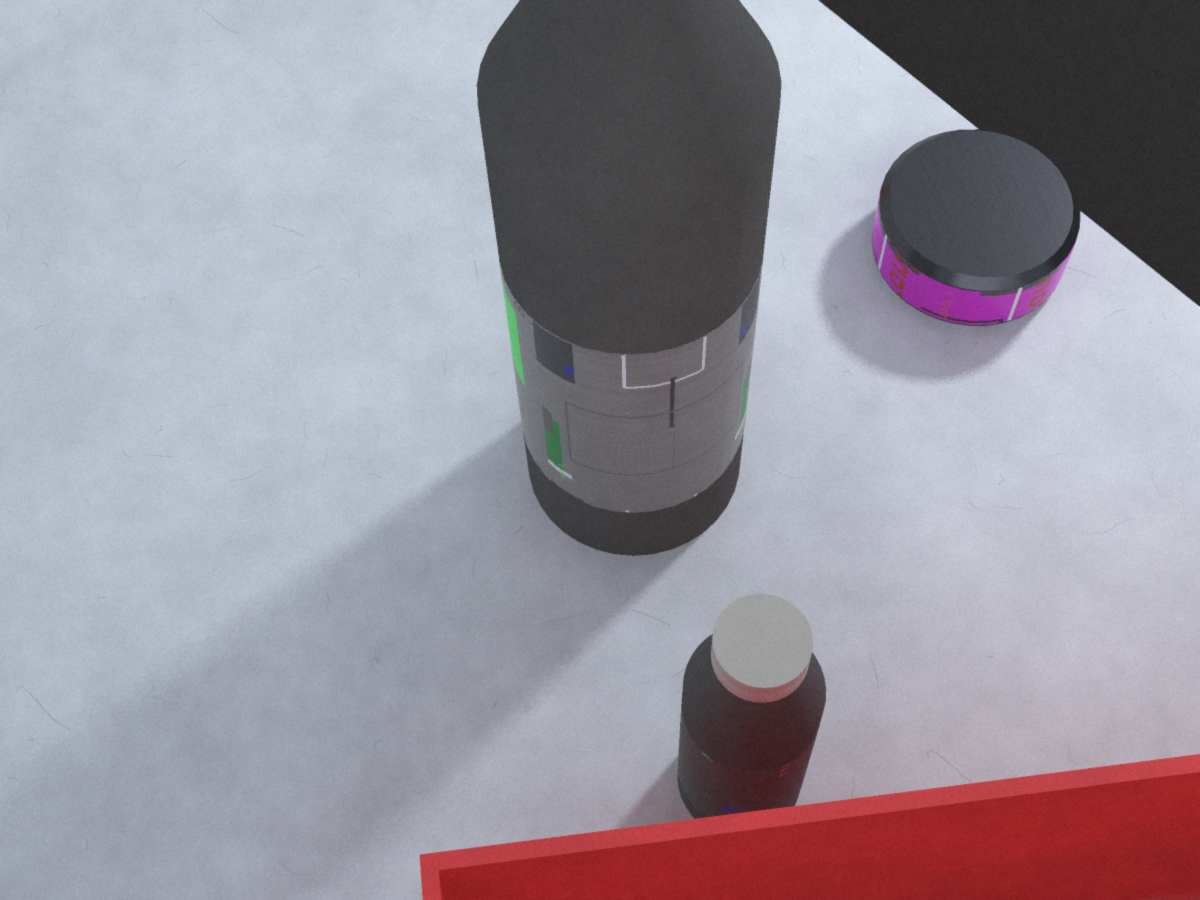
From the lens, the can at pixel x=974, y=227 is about 68.0 cm away.
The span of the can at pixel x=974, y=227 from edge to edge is 8.3 cm.
